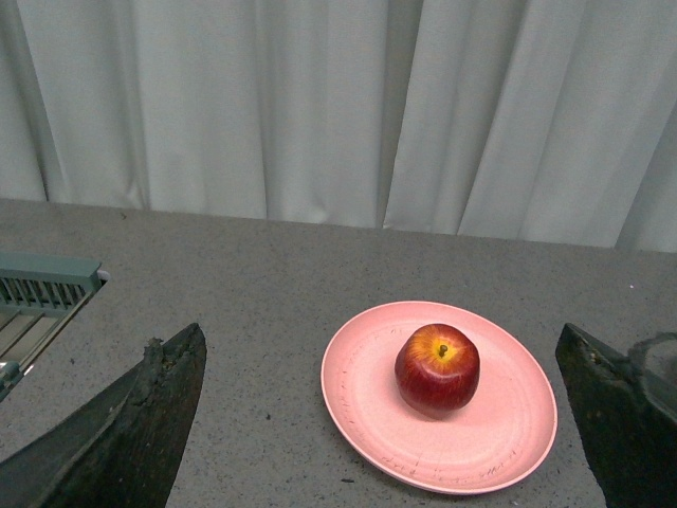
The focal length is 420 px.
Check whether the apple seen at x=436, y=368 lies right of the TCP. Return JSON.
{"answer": true}
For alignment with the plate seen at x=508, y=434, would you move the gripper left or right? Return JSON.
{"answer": "right"}
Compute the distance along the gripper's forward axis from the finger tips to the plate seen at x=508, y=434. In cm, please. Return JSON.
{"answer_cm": 18.0}
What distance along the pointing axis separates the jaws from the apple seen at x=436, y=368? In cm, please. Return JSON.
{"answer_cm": 19.5}
